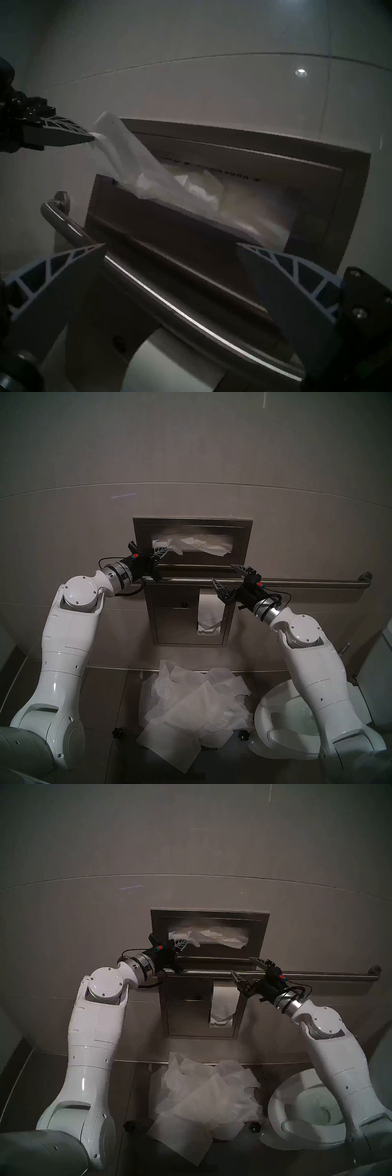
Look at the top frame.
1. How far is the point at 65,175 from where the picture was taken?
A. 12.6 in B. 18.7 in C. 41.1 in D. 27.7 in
B.
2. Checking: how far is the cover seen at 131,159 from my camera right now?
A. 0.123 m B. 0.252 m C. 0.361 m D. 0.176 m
B.
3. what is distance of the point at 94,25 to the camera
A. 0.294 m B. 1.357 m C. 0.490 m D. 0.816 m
C.
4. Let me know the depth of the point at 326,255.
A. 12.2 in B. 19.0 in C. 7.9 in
C.
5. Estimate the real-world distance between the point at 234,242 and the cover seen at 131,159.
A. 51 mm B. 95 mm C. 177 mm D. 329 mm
C.
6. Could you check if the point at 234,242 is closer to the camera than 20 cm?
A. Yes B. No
B.
